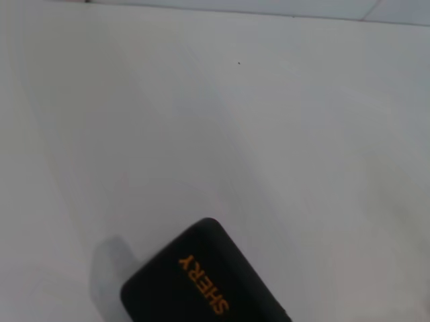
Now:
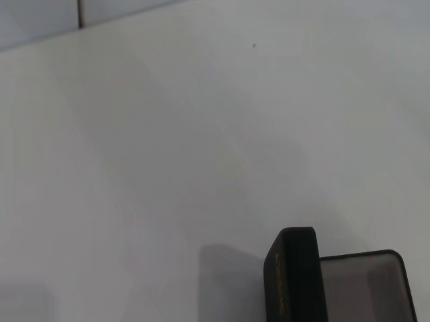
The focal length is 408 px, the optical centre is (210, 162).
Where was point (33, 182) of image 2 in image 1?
[14, 122]
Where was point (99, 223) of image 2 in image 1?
[70, 175]
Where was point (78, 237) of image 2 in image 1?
[47, 183]
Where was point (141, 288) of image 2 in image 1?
[99, 243]
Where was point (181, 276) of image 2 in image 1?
[139, 242]
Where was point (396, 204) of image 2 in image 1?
[339, 226]
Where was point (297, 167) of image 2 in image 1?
[262, 174]
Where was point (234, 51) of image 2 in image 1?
[224, 63]
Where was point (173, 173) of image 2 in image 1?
[150, 149]
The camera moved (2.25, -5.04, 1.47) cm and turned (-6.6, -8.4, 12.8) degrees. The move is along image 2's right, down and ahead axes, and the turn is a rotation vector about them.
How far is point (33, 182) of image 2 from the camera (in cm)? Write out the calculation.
Match in image 1: (14, 122)
Lens distortion: small
Corrected for the turn = (14, 122) rotated by (6.6, 8.4, -12.8) degrees = (72, 114)
Shift in y = 114 - 182 = -68 px
Pixels from centre = 114 - 162 = -48 px
Depth = (focal length * move down - pixels from centre * move ahead) / shift = (408 * (-5.04) - (-48) * 1.47) / (-68) = (-2056.32 - (-70.56)) / (-68) = -1985.76 / (-68) = 29.2 cm
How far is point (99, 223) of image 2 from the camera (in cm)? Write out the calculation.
Match in image 1: (70, 175)
Lens distortion: small
Corrected for the turn = (70, 175) rotated by (6.6, 8.4, -12.8) degrees = (135, 152)
Shift in y = 152 - 223 = -71 px
Pixels from centre = 152 - 162 = -10 px
Depth = (focal length * move down - pixels from centre * move ahead) / shift = (408 * (-5.04) - (-10) * 1.47) / (-71) = (-2056.32 - (-14.7)) / (-71) = -2041.62 / (-71) = 28.8 cm
